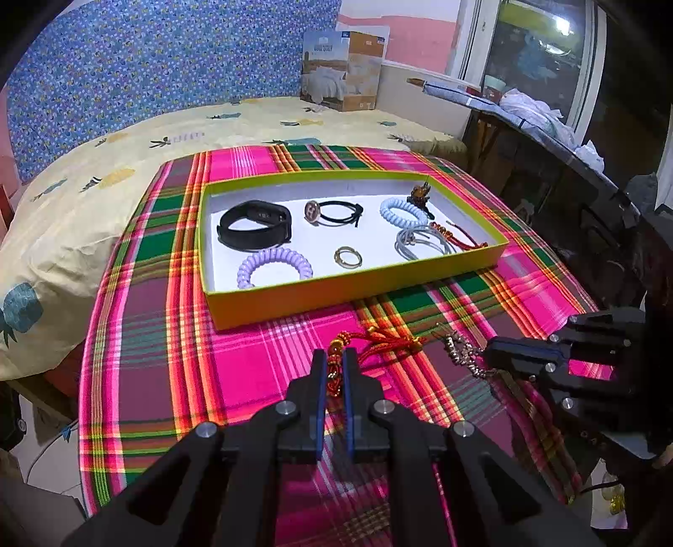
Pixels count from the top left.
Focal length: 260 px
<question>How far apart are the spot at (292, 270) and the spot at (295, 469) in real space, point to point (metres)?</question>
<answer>0.135 metres</answer>
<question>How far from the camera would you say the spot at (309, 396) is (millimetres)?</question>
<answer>86 millimetres</answer>
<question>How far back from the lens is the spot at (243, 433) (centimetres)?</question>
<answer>6.8 centimetres</answer>
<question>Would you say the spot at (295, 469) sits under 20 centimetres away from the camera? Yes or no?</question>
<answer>Yes</answer>
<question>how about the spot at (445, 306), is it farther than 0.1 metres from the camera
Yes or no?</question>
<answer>Yes</answer>
